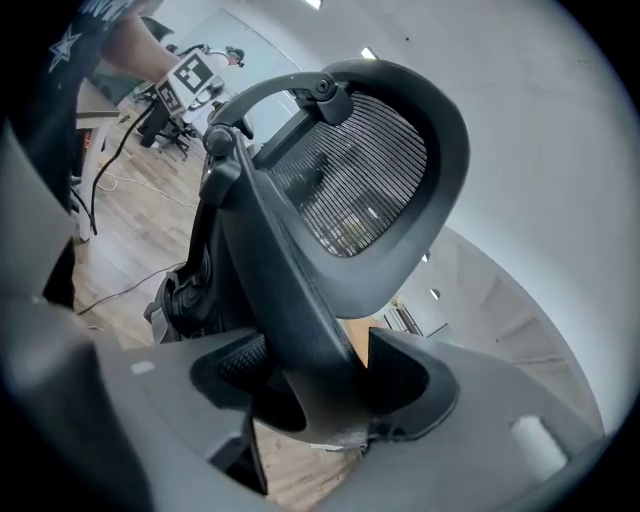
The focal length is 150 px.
<question>How far does the camera sit from point (241, 125)?</question>
<answer>22.9 cm</answer>
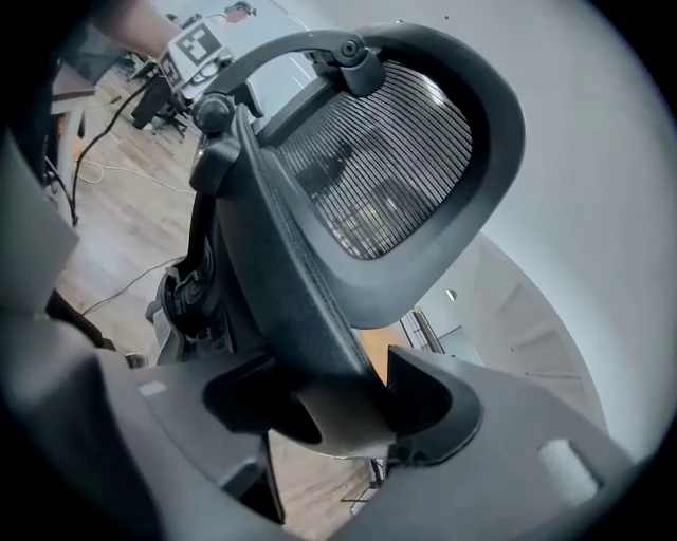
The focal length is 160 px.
<question>How far does the camera sit from point (377, 344)?</question>
<answer>78.5 cm</answer>
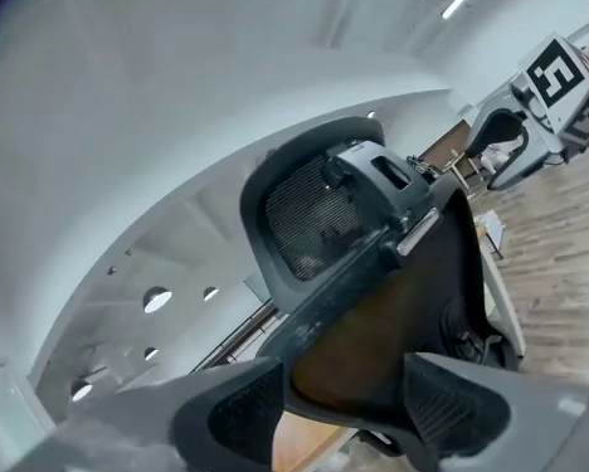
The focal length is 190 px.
<question>How far does the camera sit from point (419, 413)?</question>
<answer>6.5 cm</answer>
